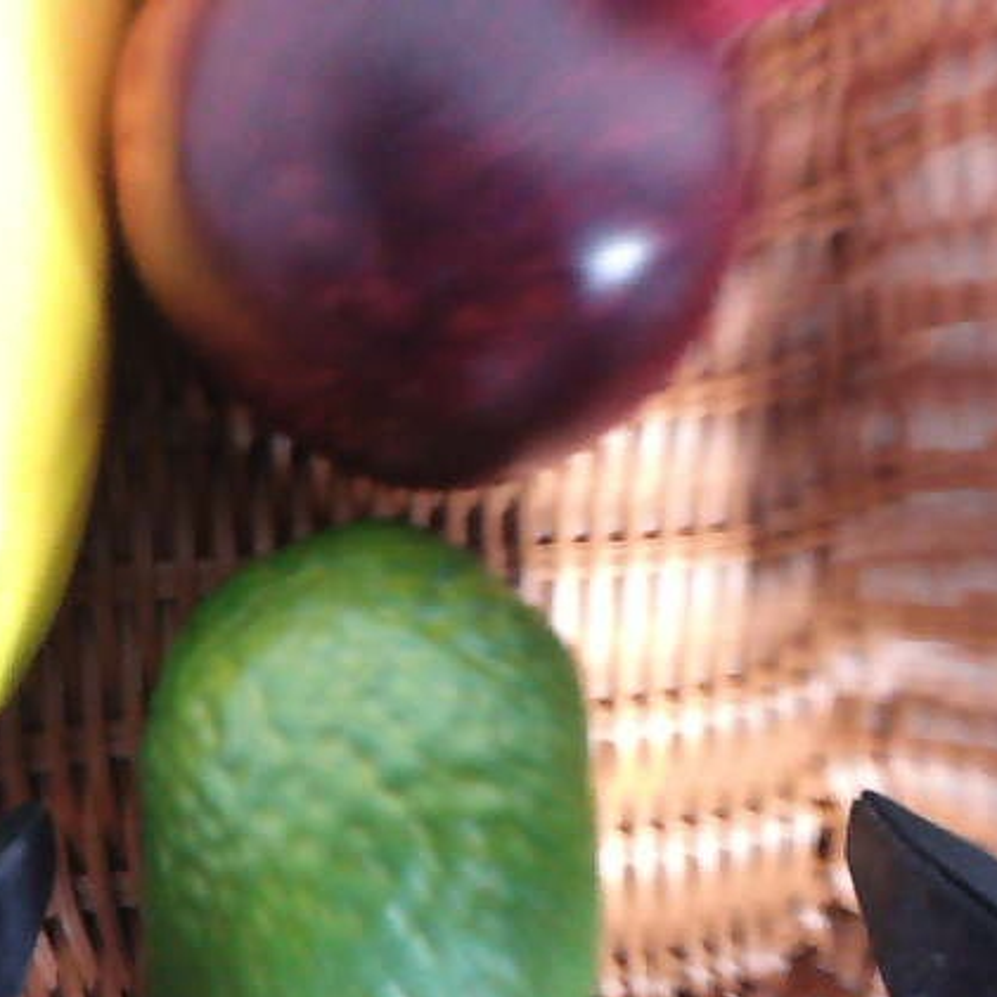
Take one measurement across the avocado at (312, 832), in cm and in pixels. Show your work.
Actual size ≈ 4.8 cm
Endpoints: (142, 838), (592, 824)
Apparent size = √((592 - 142)² + (838 - 824)²) = 450 px
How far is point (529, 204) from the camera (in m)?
0.091
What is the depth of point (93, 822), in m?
0.153
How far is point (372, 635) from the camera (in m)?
0.109
